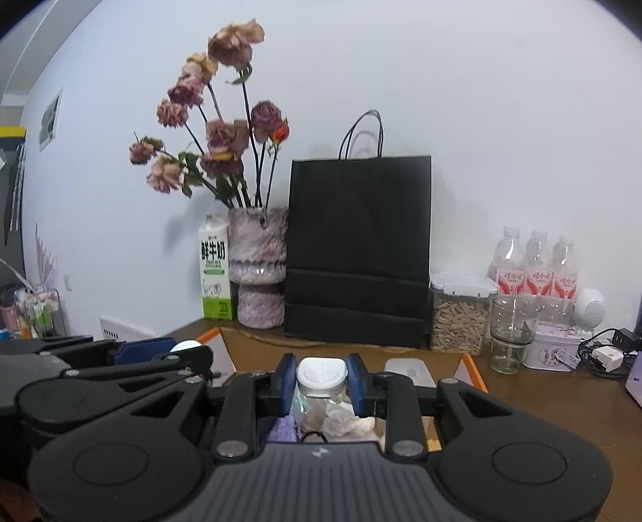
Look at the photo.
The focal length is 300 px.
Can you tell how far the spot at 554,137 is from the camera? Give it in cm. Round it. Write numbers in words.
forty centimetres
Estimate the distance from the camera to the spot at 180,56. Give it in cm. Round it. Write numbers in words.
sixty-four centimetres
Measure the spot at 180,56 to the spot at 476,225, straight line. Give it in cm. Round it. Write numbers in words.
ninety-seven centimetres
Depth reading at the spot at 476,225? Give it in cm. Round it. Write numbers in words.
fifty-one centimetres
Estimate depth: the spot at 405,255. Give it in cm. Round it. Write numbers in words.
forty-six centimetres
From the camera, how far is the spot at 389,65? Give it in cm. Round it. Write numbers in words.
forty-eight centimetres
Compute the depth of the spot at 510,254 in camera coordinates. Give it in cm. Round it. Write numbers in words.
forty-six centimetres
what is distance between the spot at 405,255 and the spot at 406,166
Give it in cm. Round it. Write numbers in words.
fourteen centimetres
